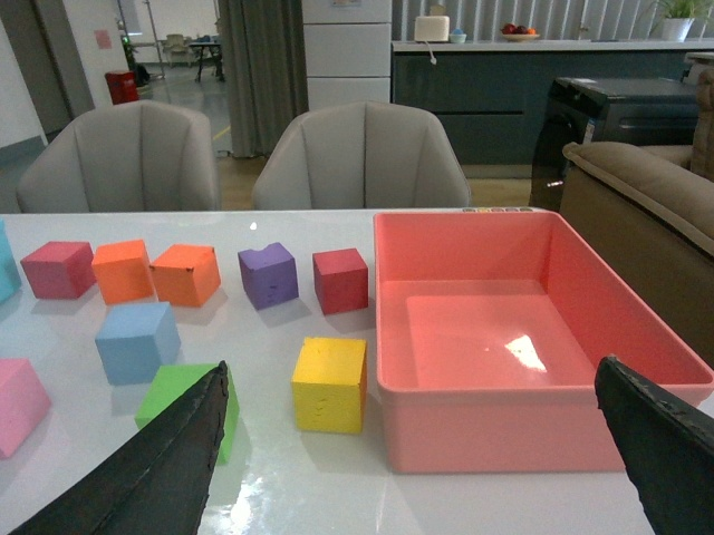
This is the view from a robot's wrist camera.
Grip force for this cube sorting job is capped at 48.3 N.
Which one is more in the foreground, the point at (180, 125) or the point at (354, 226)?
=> the point at (354, 226)
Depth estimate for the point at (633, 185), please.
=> approximately 125.6 cm
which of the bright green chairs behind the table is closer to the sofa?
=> The chairs are a light grey-beige, not bright green, and the right-hand one is closer to the sofa.
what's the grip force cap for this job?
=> The grip force cap is 48.3 N.
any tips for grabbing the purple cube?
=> Close the jaws on two opposite side faces and keep clear of the neighbouring cubes.
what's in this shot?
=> Several coloured cubes and an empty pink bin sit on a white table between dark gripper fingers, with chairs and a kitchen-like area behind.
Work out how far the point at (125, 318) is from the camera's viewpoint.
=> approximately 46.0 cm
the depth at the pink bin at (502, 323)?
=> approximately 54.5 cm
